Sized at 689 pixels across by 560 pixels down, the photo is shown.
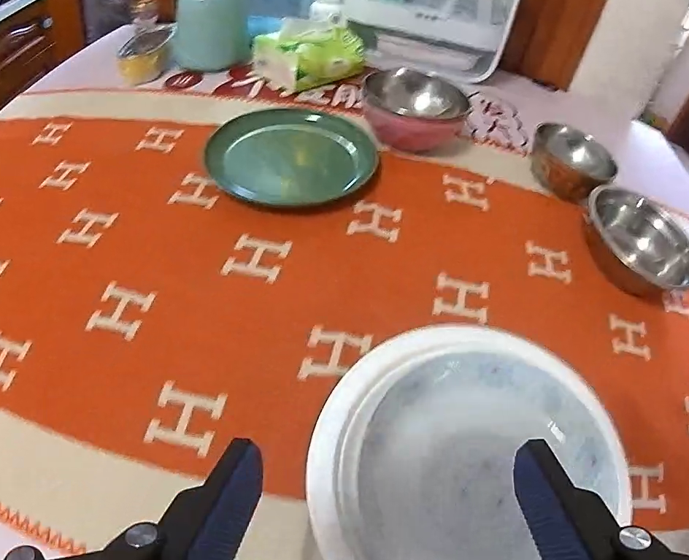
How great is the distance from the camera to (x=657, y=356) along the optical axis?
346 millimetres

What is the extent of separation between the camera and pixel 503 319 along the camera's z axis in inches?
13.90

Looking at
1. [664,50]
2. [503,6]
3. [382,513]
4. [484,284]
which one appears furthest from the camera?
[664,50]

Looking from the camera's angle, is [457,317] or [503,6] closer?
[457,317]

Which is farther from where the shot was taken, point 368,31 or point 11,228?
point 368,31

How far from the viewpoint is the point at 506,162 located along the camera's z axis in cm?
51.2

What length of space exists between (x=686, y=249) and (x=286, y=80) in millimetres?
529

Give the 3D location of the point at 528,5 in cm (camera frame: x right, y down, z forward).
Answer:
(30.9, -50.2, 64.5)

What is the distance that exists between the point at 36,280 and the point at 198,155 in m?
0.211

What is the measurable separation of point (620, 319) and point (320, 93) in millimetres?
454

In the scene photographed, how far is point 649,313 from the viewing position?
1.251 ft

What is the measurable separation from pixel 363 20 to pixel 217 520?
676 millimetres

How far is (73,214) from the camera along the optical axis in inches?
14.98

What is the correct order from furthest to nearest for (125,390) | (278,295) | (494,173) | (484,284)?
(494,173)
(484,284)
(278,295)
(125,390)

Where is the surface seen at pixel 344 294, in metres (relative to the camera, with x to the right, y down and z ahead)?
(0.000, 0.011, 0.351)

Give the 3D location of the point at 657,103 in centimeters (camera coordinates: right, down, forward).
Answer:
(225.2, -139.9, 254.6)

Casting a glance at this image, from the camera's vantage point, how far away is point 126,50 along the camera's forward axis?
1.780ft

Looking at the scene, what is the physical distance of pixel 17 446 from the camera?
0.236 meters

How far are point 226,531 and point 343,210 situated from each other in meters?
0.348

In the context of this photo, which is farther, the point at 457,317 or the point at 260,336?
the point at 457,317

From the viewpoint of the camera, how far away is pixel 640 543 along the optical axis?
0.063 meters

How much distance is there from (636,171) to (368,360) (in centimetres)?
56.2

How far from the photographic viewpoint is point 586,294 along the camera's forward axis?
0.384 metres
